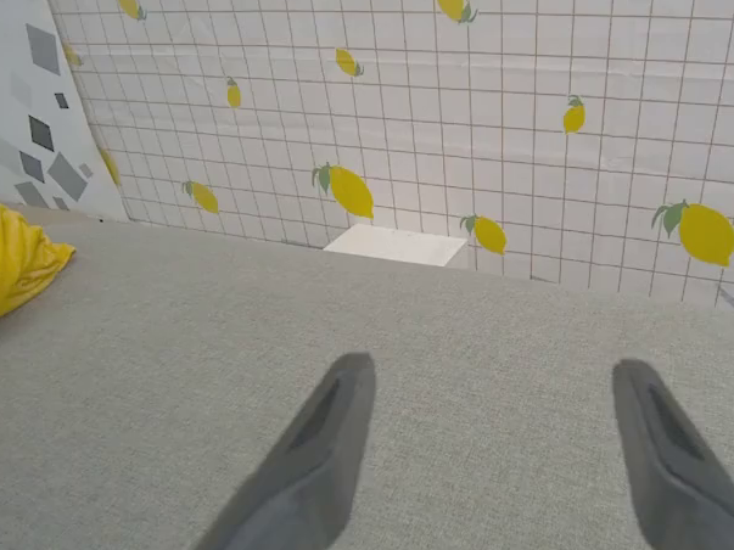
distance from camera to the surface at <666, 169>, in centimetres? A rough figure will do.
I'd say 79 cm.
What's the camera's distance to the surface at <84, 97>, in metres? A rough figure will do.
1.28 m, roughly.
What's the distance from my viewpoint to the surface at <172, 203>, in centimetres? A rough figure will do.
The depth is 131 cm.
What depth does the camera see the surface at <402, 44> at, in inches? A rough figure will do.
It's 36 in away.
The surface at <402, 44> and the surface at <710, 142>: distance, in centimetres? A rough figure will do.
That's roughly 46 cm.
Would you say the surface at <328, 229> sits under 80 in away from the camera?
yes
